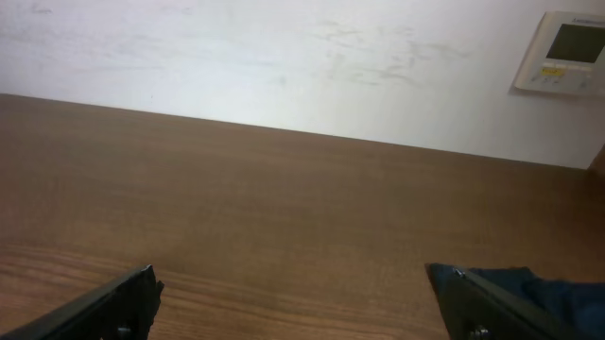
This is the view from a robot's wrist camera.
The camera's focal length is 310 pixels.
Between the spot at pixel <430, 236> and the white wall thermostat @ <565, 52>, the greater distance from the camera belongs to the white wall thermostat @ <565, 52>.
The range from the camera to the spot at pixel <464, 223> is 41.8cm.
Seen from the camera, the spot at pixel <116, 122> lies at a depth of 58.5cm.
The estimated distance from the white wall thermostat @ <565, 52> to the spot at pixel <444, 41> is 19.7cm.
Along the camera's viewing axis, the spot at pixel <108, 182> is 41.7cm out.
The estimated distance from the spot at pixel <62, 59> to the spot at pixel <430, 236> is 73.9cm.
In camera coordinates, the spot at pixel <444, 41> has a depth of 52.6cm.
